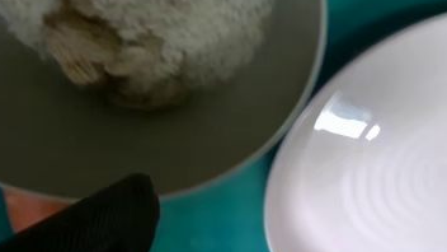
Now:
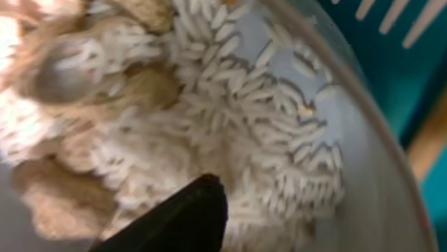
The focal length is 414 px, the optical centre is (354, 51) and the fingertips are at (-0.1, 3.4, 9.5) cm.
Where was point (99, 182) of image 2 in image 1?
[104, 25]
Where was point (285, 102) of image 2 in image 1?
out of view
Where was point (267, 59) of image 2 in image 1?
out of view
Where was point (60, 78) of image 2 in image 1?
out of view
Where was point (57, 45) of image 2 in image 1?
out of view
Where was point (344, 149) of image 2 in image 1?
out of view
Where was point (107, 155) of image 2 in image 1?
[104, 1]
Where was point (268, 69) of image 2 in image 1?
out of view
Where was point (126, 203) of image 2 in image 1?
[127, 35]
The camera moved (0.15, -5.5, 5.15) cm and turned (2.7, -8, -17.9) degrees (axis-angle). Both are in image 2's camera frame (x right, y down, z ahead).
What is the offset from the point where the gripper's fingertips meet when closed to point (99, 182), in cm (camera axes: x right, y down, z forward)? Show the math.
Match in image 1: (104, 25)
Lens distortion: small
Without the rotation = (104, 25) rotated by (-2.7, 8, 17.9) degrees = (193, -16)
Shift in y = -16 − 182 = -198 px
Pixels from centre = -16 − 51 = -67 px
Depth = (focal length × move down − pixels from centre × move ahead) / shift = (414 × (-5.5) − (-67) × 5.15) / (-198) = (-2277 − (-345.05)) / (-198) = -1931.95 / (-198) = 9.8 cm
Right of the camera = (x − centre x) × depth / focal length = (99 − 354) × 9.8 / 414 = -6.0 cm
Down from the camera = (y − centre y) × depth / focal length = (182 − 51) × 9.8 / 414 = 3.1 cm
Offset = (right, down, depth) − fingertips = (-6.0, 3.1, 9.8) − (-0.1, 3.4, 9.5) = (-5.9, -0.3, 0.3) cm
Would the fingertips close on that exact spot? no
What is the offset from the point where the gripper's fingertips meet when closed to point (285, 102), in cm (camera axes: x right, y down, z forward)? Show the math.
Match in image 1: out of view, so can't triangulate
Estimated depth ≈ 9.5 cm
Right of the camera = (x − centre x) × depth / focal length = (285 − 354) × 9.5 / 414 = -1.6 cm
Down from the camera = (y − centre y) × depth / focal length = (102 − 51) × 9.5 / 414 = 1.2 cm
Offset = (right, down, depth) − fingertips = (-1.6, 1.2, 9.5) − (-0.1, 3.4, 9.5) = (-1.5, -2.2, 0.0) cm
Would the fingertips close on that exact spot? no
